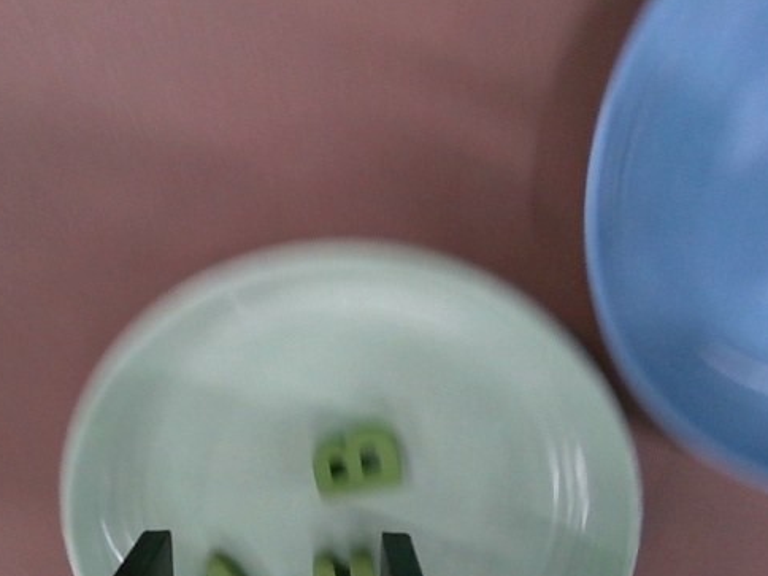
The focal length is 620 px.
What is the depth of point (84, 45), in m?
0.203
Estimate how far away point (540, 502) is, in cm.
22.4
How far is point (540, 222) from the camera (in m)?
0.207
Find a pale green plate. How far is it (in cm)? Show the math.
Position in the image: (278, 348)
Edge pixels: (74, 570), (603, 383)
Apparent size = √((603 − 74)² + (570 − 383)²) = 561 px
Real size ≈ 19.2 cm
Distance from the camera = focal length × real size / apparent size = 620 × 19.2 / 561 = 21.2 cm
